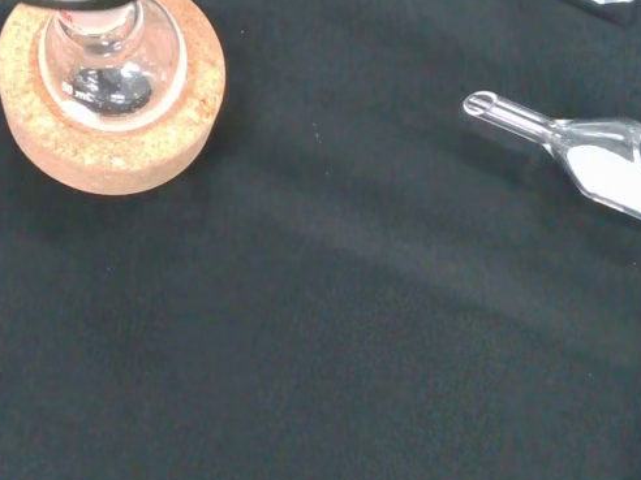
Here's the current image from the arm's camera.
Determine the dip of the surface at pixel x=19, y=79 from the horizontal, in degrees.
16
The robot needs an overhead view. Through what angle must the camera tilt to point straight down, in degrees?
22
